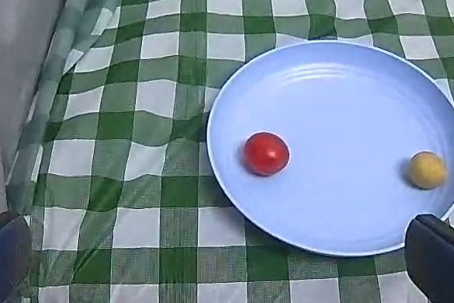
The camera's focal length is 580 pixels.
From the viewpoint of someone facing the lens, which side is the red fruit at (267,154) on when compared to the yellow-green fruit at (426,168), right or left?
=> right
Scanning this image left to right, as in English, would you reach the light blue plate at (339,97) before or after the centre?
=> after
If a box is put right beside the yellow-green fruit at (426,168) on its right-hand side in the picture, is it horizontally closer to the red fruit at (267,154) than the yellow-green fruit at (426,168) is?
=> no
